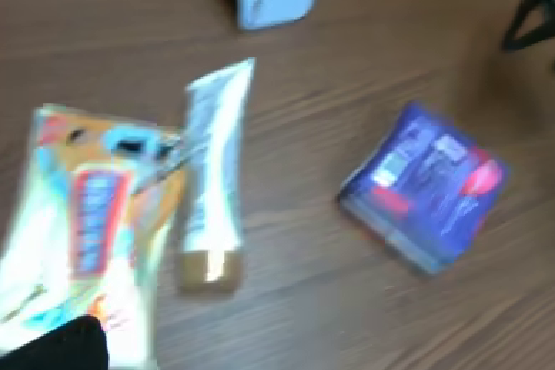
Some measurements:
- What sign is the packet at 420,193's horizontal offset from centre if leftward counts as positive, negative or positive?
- negative
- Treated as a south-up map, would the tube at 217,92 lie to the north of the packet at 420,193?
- no
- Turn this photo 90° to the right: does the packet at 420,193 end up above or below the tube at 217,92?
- below
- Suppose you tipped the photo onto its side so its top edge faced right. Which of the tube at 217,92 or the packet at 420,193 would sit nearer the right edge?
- the tube
